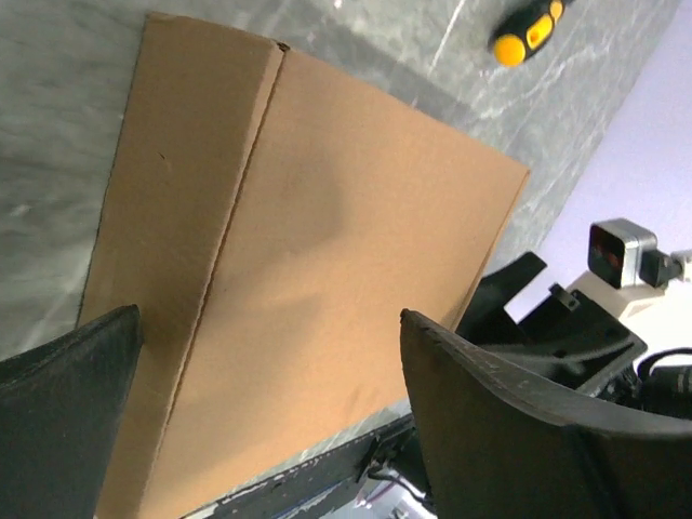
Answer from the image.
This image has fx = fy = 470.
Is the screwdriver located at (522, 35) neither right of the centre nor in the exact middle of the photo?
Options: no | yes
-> no
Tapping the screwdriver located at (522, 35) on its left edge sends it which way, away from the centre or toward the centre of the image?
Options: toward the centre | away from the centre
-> away from the centre
